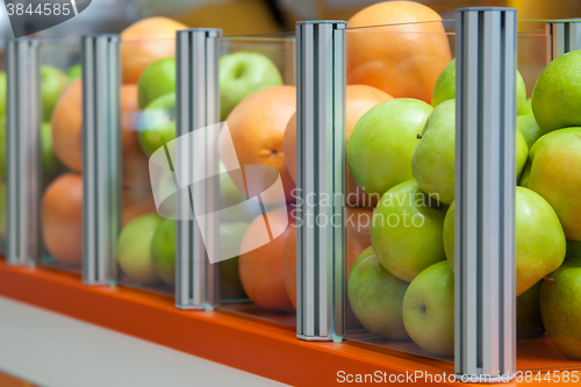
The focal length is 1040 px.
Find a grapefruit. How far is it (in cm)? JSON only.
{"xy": [353, 115], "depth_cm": 86.6}
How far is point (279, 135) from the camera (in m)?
0.945
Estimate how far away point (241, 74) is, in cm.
102.6
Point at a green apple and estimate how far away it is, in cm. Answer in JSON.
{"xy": [528, 238], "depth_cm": 75.6}
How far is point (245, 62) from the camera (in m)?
1.020
